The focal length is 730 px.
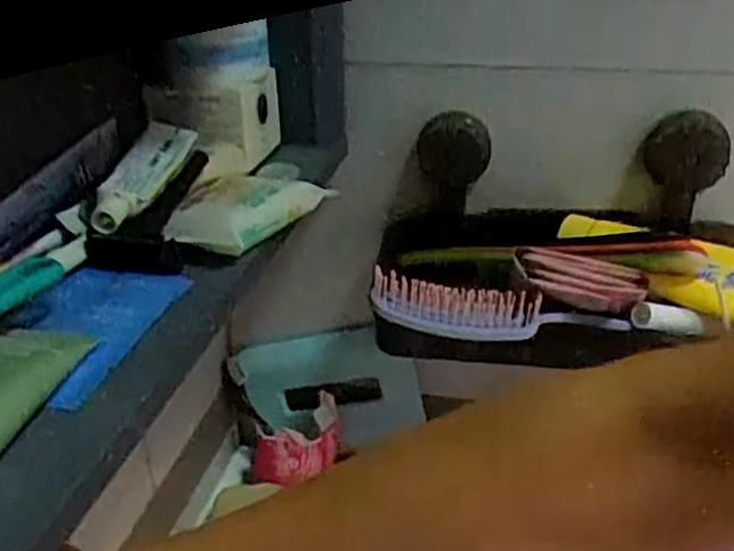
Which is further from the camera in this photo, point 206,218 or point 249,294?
point 249,294

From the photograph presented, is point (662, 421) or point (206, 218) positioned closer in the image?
point (662, 421)

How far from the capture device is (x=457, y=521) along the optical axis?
0.893ft

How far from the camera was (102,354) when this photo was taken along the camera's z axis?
295mm

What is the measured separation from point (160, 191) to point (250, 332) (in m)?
0.286

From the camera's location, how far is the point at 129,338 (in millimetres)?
309

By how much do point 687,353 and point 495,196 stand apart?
1.086 ft

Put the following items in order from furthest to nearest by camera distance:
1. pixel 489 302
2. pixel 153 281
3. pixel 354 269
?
pixel 354 269
pixel 489 302
pixel 153 281

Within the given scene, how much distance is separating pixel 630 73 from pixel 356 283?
25.7 centimetres

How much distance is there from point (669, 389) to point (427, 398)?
17.19 inches

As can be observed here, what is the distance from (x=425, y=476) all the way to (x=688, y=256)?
10.83 inches

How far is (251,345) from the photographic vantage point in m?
0.650

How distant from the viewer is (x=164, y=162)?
0.394 m

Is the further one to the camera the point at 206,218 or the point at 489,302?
the point at 489,302

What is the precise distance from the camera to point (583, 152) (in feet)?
1.946

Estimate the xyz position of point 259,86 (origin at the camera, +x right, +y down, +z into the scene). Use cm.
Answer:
(-6.8, -12.0, 46.2)

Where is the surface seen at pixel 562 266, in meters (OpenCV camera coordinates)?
(0.127, -0.006, 0.477)

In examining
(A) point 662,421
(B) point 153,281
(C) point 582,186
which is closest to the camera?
(A) point 662,421

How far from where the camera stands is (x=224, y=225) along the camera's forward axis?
1.192 ft

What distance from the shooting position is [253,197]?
385mm

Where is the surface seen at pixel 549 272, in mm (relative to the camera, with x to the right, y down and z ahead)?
(119, -2, 477)

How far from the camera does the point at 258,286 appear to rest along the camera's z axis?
0.613 metres

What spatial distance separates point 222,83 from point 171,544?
267 millimetres
